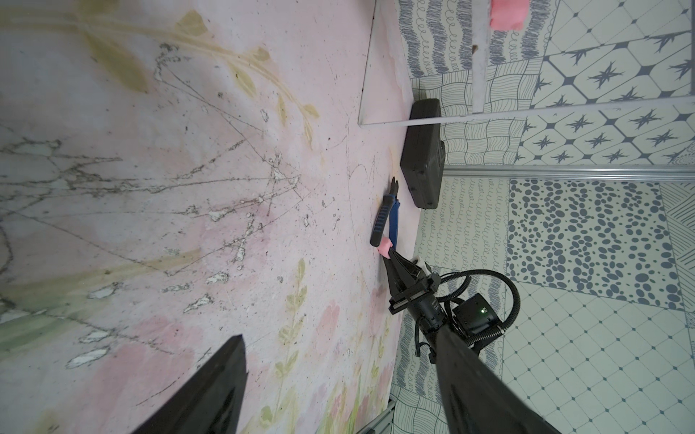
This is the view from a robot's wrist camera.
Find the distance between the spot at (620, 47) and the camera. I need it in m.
0.450 meters from the camera.
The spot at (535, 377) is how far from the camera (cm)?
About 61.5 centimeters.
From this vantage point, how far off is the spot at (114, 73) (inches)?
It's roughly 4.9 inches from the lens.
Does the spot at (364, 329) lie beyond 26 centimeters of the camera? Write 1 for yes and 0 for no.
1
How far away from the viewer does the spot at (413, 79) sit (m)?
The spot at (413, 79) sits about 0.625 meters away.
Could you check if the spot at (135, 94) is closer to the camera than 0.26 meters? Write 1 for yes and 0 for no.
1
